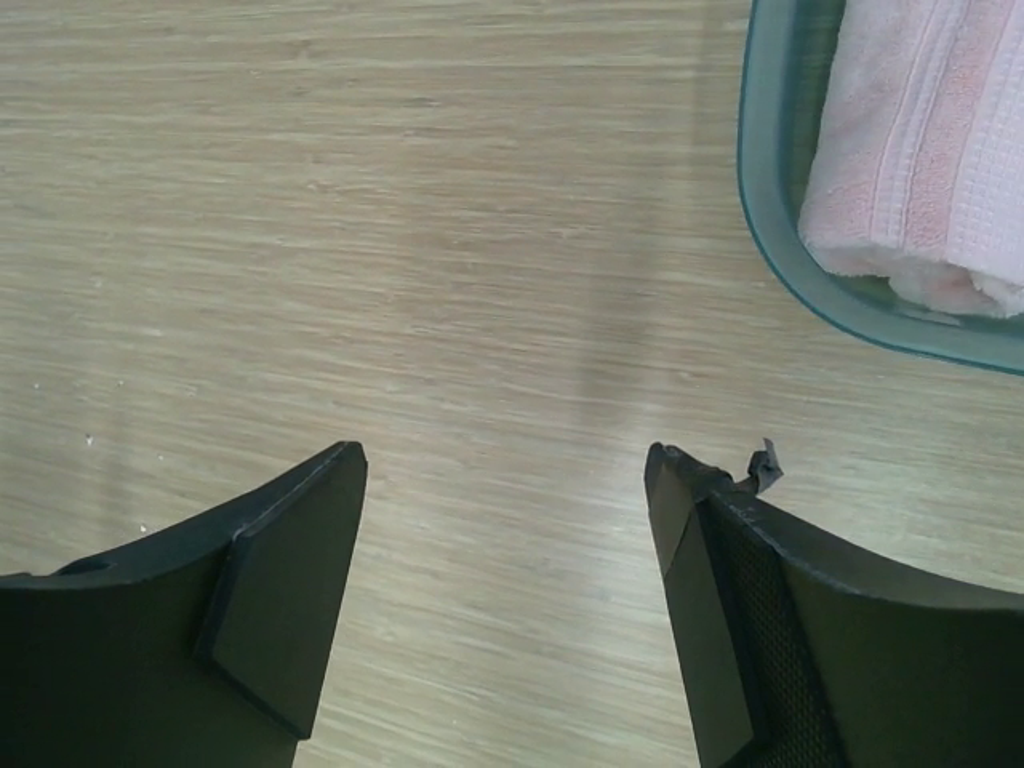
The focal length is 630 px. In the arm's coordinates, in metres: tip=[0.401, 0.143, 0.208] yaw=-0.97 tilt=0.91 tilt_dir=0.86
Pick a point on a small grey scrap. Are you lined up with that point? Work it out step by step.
Small grey scrap: pixel (765, 466)
Going straight down, the gripper lands at: (620, 417)
Offset right in the image ≈ 0.072 m
Offset up in the image ≈ -0.023 m
Image right, in the arm's axes = (cos(yaw), sin(yaw)) = (cos(-0.97), sin(-0.97)) = (0.565, -0.825)
Image up, in the arm's axes = (-sin(yaw), cos(yaw)) = (0.825, 0.565)
Move = offset right × image right + offset up × image up = 0.072 × (0.565, -0.825) + (-0.023) × (0.825, 0.565) = (0.022, -0.072) m
Goal = tip + move = (0.401, 0.143) + (0.022, -0.072) = (0.423, 0.071) m
Length of the move = √(0.022² + (-0.072)²) = 0.075 m
Lined up (within 0.02 m)? 0.075 ≥ 0.02, so no
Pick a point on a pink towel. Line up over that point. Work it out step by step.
Pink towel: pixel (920, 128)
Going straight down, the gripper lands at: (620, 417)
Offset right in the image ≈ 0.116 m
Offset up in the image ≈ 0.109 m
Image right, in the arm's axes = (cos(yaw), sin(yaw)) = (cos(-0.97), sin(-0.97)) = (0.565, -0.825)
Image up, in the arm's axes = (-sin(yaw), cos(yaw)) = (0.825, 0.565)
Move = offset right × image right + offset up × image up = 0.116 × (0.565, -0.825) + 0.109 × (0.825, 0.565) = (0.155, -0.034) m
Goal = tip + move = (0.401, 0.143) + (0.155, -0.034) = (0.556, 0.109) m
Length of the move = √(0.155² + (-0.034)²) = 0.159 m
Already lined up (within 0.02 m)? 0.159 ≥ 0.02, so no
